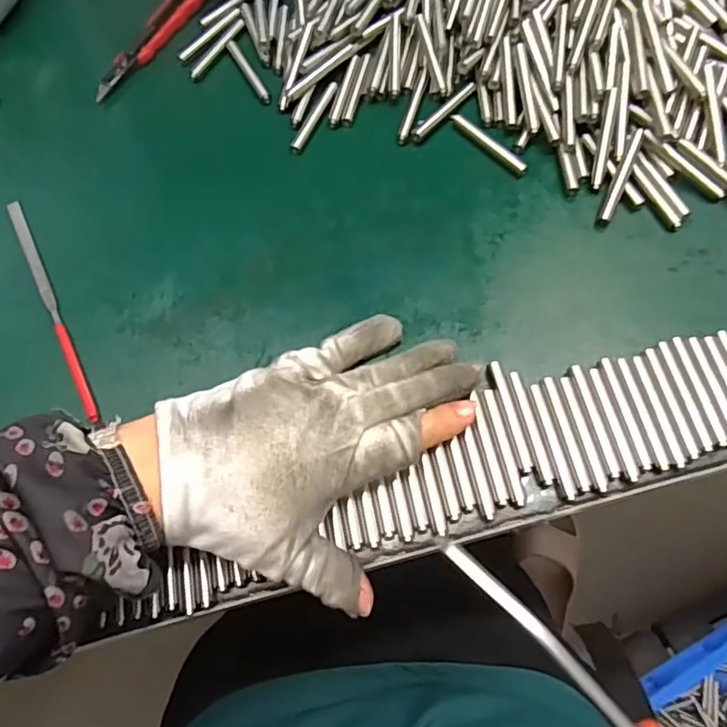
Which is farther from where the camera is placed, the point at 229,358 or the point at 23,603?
the point at 229,358

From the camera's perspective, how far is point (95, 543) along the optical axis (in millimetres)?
210

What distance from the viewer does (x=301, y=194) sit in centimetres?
36.1

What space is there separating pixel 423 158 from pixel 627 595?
859 millimetres

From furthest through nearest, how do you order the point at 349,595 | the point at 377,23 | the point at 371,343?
the point at 377,23, the point at 371,343, the point at 349,595

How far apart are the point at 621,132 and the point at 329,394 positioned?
23.7 cm

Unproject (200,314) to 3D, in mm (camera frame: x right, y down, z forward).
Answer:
(-91, -27, 333)

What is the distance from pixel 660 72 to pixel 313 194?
0.217 meters

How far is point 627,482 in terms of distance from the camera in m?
0.283

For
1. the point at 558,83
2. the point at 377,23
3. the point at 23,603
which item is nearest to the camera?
the point at 23,603

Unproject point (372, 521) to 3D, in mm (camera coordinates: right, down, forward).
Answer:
(4, 74, 278)

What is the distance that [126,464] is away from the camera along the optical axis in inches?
9.26

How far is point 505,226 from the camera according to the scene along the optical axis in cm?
34.7

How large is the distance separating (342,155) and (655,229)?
192 millimetres

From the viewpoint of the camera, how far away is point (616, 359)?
1.002 ft

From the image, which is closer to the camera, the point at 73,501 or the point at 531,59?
the point at 73,501

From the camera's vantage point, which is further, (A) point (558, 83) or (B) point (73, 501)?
(A) point (558, 83)

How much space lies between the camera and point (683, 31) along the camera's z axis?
36.4cm

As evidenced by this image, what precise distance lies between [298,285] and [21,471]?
0.567 feet

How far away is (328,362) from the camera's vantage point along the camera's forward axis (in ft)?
0.987

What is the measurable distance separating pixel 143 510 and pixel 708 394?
0.879 ft

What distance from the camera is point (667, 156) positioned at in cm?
34.6

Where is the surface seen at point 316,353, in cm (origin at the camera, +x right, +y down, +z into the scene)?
(-2.4, -0.5, 30.2)
